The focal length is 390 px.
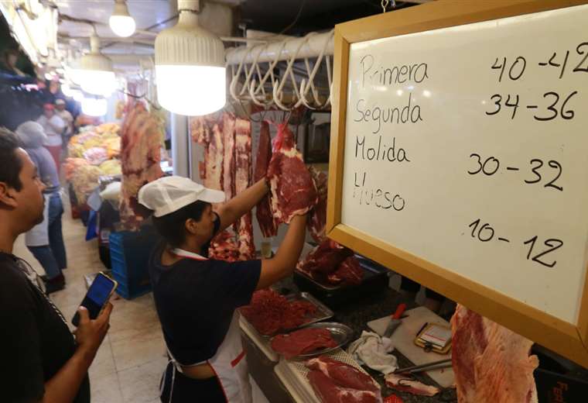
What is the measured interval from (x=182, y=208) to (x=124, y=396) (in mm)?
2299

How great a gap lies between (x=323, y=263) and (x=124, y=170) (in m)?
2.09

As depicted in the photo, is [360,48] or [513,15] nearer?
[513,15]

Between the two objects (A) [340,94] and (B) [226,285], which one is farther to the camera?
(B) [226,285]

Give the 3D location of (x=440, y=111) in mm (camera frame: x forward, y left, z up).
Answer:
(741, -275, 169)

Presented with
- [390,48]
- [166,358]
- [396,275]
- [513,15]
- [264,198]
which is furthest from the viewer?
[396,275]

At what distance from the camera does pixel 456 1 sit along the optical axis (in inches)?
26.6

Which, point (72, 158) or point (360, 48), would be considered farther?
point (72, 158)

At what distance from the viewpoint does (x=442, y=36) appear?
0.72 metres

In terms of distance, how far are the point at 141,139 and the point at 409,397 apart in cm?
283

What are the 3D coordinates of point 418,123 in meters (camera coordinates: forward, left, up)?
(0.79, -0.25, 0.15)

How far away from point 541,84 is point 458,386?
1.02m

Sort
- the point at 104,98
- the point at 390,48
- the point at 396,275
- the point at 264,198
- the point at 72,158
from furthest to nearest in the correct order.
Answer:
1. the point at 72,158
2. the point at 104,98
3. the point at 396,275
4. the point at 264,198
5. the point at 390,48

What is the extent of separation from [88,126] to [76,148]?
9.98ft

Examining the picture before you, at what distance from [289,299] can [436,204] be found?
182 cm

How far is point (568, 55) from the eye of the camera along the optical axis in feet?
1.82

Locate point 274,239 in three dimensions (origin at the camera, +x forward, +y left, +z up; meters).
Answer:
(4.00, 0.20, -0.38)

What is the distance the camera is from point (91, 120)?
12242mm

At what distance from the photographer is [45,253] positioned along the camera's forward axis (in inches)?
187

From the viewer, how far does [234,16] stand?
2.86 metres

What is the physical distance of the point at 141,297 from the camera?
16.0ft

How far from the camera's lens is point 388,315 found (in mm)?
2334

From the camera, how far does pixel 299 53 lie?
1.61 metres
